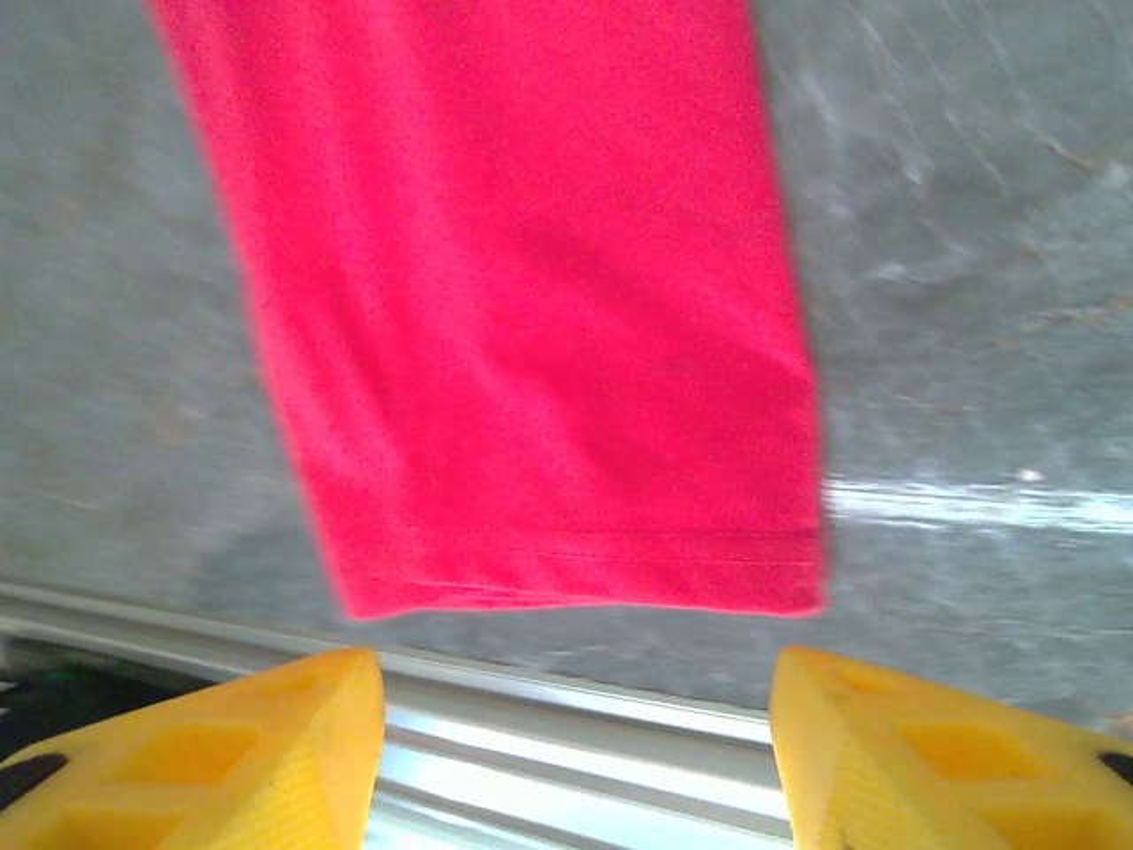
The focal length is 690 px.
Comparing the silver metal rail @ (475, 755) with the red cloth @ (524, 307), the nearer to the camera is the red cloth.
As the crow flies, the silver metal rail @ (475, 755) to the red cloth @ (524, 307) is 17.5 centimetres.
